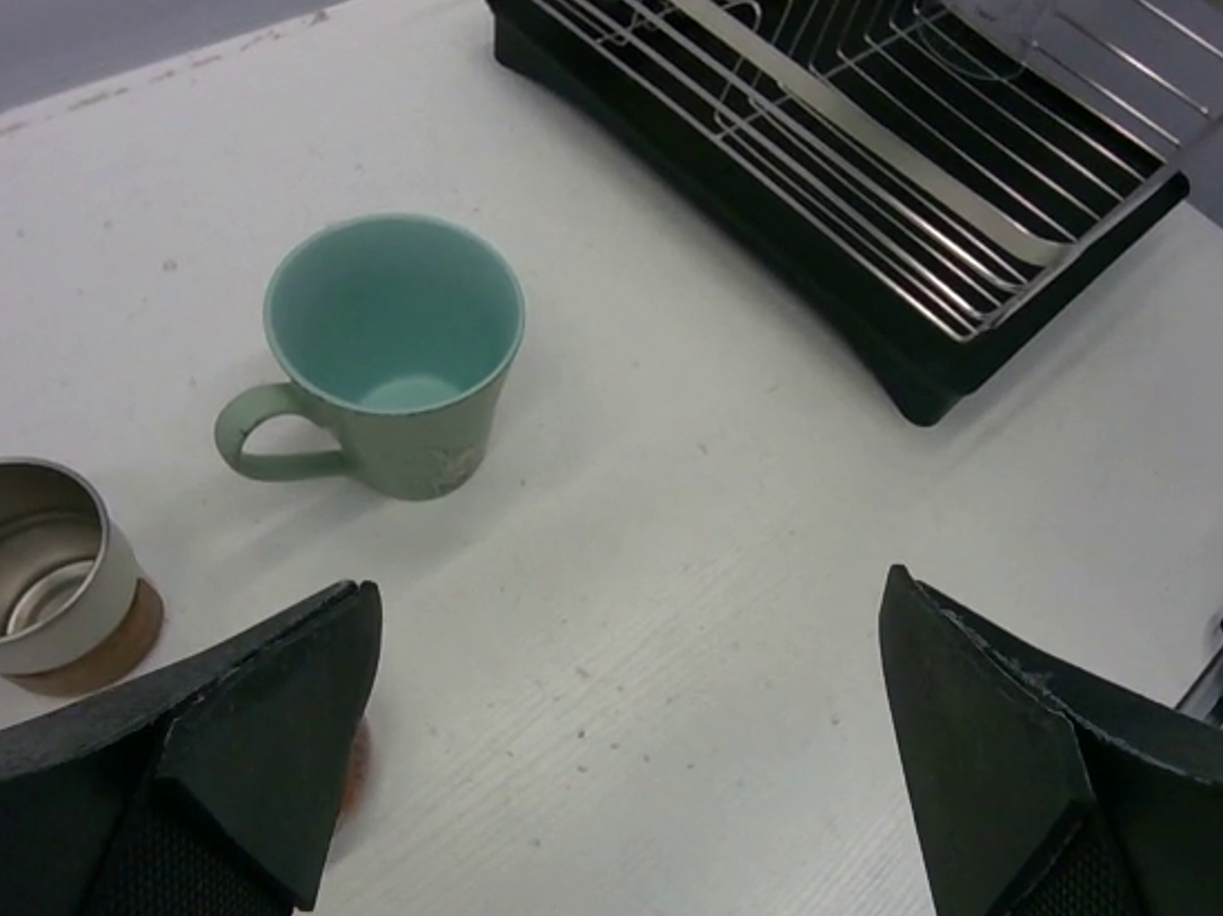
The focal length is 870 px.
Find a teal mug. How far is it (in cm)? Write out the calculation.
Position in the image: (396, 310)
Endpoints: (338, 475), (421, 217)
Size in the image = sqrt((421 - 338)^2 + (475 - 217)^2) = 271 px
True size: about 12.5 cm
Distance = focal length * true size / size in the image = 870 * 12.5 / 271 = 40.1 cm
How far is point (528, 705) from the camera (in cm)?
39.9
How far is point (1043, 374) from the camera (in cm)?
55.0
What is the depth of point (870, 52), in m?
0.62
